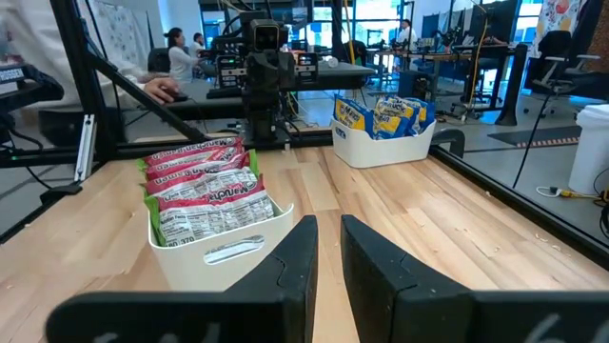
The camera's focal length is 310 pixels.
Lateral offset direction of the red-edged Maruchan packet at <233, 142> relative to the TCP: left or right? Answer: Left.
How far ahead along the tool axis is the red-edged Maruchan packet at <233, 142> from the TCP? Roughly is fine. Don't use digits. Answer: Three hundred seventeen millimetres.
